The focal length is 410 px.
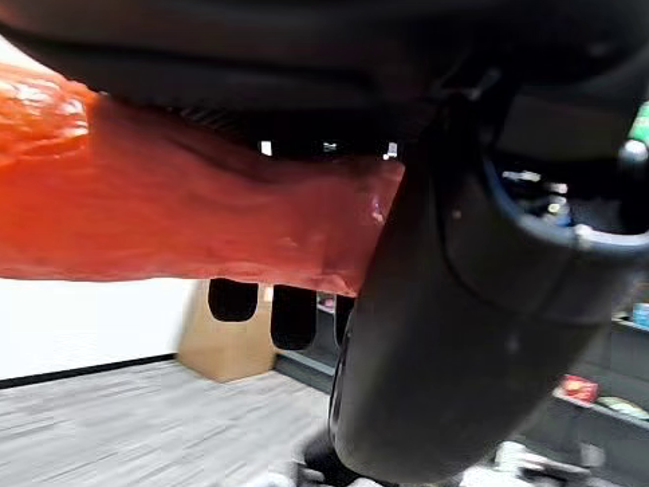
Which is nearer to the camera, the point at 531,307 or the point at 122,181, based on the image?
the point at 531,307

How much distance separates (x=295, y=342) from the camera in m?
0.149

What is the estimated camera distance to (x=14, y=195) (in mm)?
84

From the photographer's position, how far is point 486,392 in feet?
0.225

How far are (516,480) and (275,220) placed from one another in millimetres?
390

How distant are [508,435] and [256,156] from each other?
0.075m

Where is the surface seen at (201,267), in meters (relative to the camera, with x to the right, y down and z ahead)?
(-0.028, 0.005, 0.093)

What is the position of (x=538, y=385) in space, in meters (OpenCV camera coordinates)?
(0.035, 0.023, 0.066)

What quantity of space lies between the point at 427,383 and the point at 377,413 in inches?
0.61

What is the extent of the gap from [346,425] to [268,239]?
4.4cm

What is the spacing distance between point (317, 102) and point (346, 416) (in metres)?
0.066

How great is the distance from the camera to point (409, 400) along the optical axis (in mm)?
75

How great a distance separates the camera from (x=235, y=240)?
9.0 centimetres

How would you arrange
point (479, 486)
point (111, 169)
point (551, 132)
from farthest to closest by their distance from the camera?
point (479, 486) > point (111, 169) > point (551, 132)

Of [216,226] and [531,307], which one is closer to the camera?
[531,307]

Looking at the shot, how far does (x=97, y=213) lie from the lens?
8.6 centimetres

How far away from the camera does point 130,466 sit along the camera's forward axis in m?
1.387

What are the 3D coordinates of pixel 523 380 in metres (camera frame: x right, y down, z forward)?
(0.032, 0.022, 0.066)

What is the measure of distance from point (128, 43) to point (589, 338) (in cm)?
7.7

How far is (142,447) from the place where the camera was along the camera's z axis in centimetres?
151.1

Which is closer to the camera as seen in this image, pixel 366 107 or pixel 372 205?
pixel 366 107

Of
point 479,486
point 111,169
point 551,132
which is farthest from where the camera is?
point 479,486

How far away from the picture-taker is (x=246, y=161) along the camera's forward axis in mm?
89
